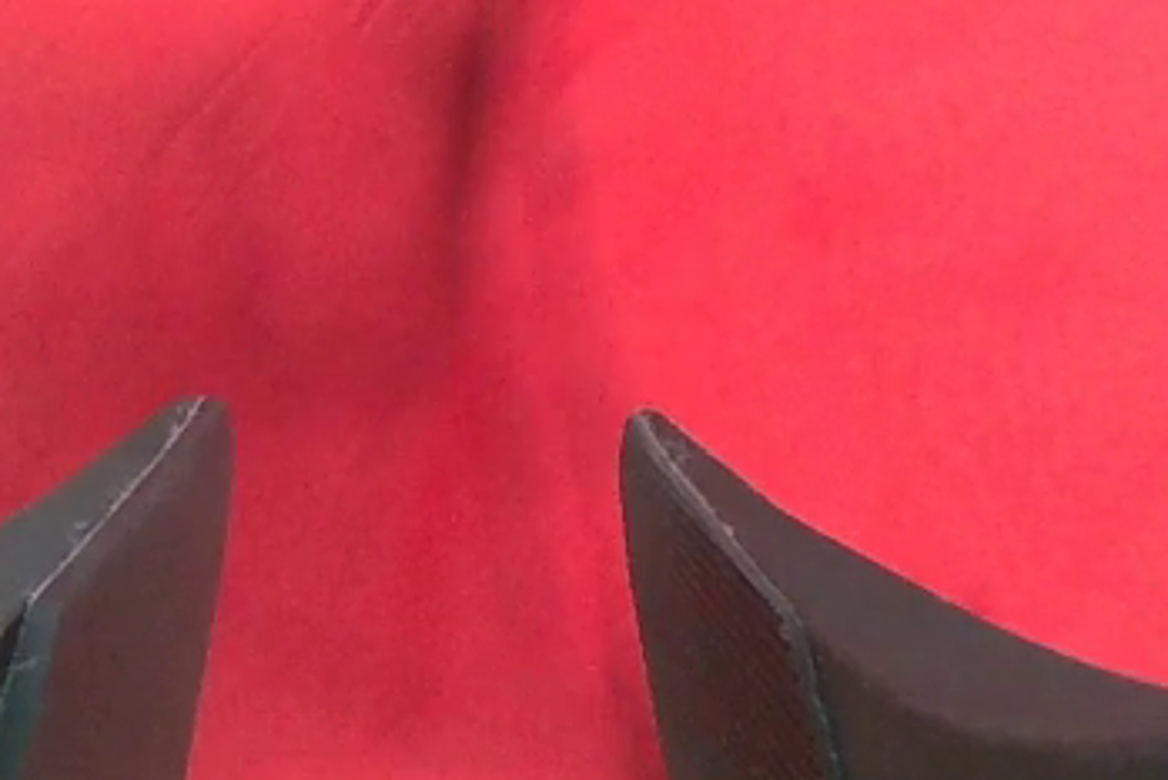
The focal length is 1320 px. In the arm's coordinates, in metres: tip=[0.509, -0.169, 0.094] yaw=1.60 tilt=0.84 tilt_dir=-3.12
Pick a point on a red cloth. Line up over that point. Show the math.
Red cloth: pixel (975, 75)
Where the gripper would land: (418, 371)
Offset right in the picture ≈ 0.091 m
Offset up in the picture ≈ 0.048 m
Picture right, in the arm's axes = (cos(yaw), sin(yaw)) = (cos(1.60), sin(1.60)) = (-0.029, 1.000)
Picture up, in the arm's axes = (-sin(yaw), cos(yaw)) = (-1.000, -0.029)
Move = offset right × picture right + offset up × picture up = 0.091 × (-0.029, 1.000) + 0.048 × (-1.000, -0.029) = (-0.051, 0.090) m
New position = tip + move = (0.509, -0.169) + (-0.051, 0.090) = (0.458, -0.079) m
Distance to move = √((-0.051)² + 0.090²) = 0.103 m
Lined up to begin with (within 0.02 m)? 0.103 ≥ 0.02, so no
